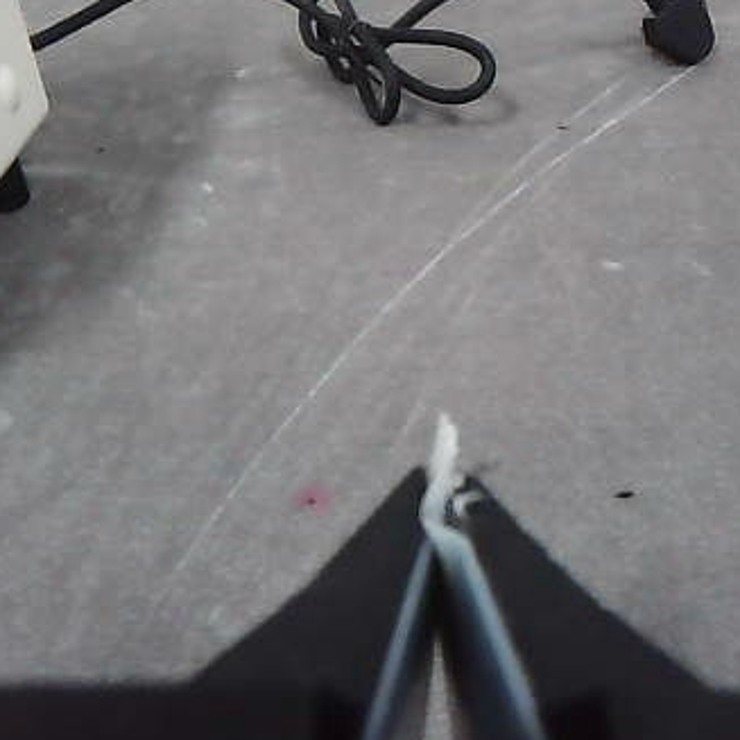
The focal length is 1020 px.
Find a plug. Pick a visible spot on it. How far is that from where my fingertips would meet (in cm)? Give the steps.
Where the fingertips would meet: pixel (442, 492), depth ≈ 13.4 cm
Plug: pixel (680, 32), depth ≈ 52.9 cm
Ahead = object depth - fingertip depth = 52.9 - 13.4 = 39.5 cm
Right of the fingertips ≈ 12.2 cm
Down from the fingertips ≈ -16.2 cm
Distance = sqrt(ahead^2 + right^2 + down^2) = sqrt(39.5^2 + 12.2^2 + (-16.2)^2) = 44.4 cm
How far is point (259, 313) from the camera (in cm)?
37.2
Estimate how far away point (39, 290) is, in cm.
39.1
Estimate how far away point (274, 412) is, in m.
0.325
